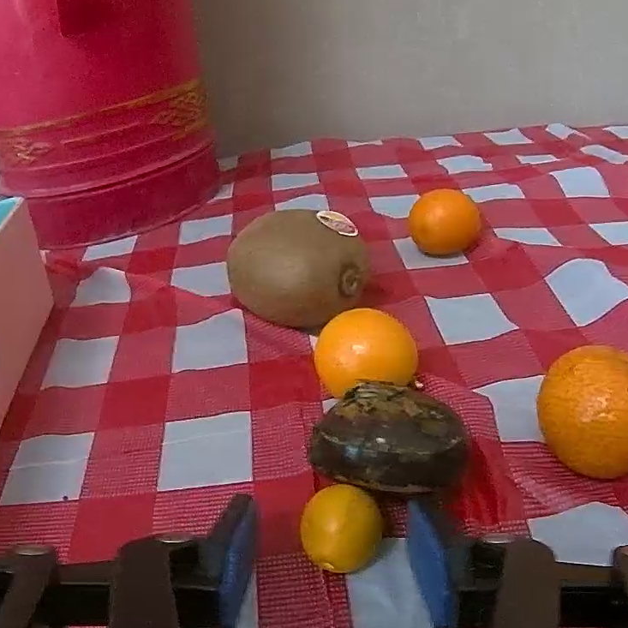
The actual distance between the kiwi at (298, 272) and the orange at (602, 408) is close to 12.7 cm.
The distance between the lens and the orange at (602, 408) is 16.8 cm.
To fit around the kiwi at (298, 272), the fingers should spread 5.8 cm.
